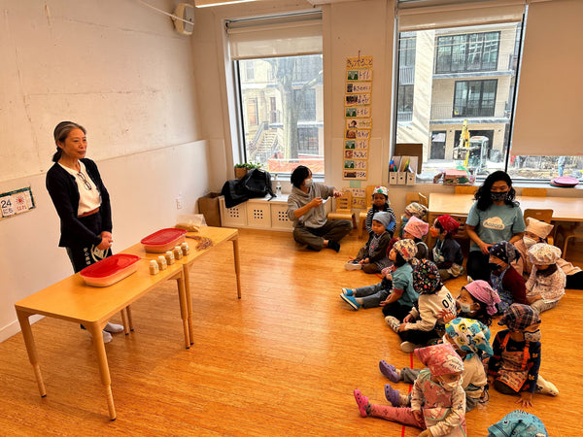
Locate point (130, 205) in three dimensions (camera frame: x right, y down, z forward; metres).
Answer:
(-1.87, -0.15, 4.71)

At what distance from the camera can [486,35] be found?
16.0ft

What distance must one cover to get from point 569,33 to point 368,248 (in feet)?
10.7

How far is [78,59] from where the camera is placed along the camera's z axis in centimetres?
408

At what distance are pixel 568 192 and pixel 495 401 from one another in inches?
135

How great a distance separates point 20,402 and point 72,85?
2901mm

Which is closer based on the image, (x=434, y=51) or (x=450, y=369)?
(x=450, y=369)

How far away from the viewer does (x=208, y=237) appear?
3486 millimetres

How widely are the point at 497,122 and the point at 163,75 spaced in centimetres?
438

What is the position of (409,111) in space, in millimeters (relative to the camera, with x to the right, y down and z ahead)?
(1600, -1455, 5480)

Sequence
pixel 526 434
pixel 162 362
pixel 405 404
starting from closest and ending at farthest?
pixel 526 434 → pixel 405 404 → pixel 162 362

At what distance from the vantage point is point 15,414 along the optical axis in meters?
2.59

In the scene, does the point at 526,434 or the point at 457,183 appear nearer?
the point at 526,434

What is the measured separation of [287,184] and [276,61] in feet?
5.95

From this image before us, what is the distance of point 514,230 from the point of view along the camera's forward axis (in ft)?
13.0

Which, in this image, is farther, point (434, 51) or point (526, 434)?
point (434, 51)

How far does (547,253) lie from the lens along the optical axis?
334 cm

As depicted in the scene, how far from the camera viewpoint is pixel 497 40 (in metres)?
4.87

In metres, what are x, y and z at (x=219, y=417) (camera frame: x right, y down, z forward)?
(-0.45, 1.25, 2.54)

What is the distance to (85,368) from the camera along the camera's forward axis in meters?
3.03

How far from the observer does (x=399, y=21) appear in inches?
199

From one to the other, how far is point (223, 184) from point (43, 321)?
3.33 metres

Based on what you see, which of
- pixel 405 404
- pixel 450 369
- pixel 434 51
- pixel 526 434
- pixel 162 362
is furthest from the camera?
pixel 434 51
